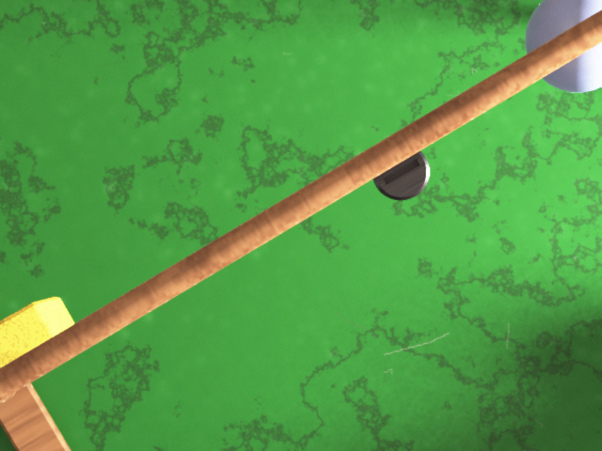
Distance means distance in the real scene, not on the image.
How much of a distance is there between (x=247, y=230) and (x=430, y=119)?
0.110 meters

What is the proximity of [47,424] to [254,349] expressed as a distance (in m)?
0.145

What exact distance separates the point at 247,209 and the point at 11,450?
0.738ft

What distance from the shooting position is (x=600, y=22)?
118.1cm

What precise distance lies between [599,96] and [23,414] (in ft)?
1.432

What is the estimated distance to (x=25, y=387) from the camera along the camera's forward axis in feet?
4.951

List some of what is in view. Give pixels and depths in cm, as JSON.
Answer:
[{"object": "bolt", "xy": [404, 178], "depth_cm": 122.2}]

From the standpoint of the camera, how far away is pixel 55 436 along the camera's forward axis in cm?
150.9

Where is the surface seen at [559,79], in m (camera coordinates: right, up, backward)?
(0.137, 0.078, -1.215)

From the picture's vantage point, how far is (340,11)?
1522mm

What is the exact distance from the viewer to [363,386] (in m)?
1.521

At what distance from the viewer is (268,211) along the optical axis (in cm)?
118.3

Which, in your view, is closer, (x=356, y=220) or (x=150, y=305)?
(x=150, y=305)

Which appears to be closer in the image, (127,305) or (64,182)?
(127,305)

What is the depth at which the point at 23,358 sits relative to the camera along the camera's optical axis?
118.2 cm

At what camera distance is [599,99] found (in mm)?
1522

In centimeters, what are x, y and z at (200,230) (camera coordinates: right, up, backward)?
(-6.7, -0.3, -152.2)
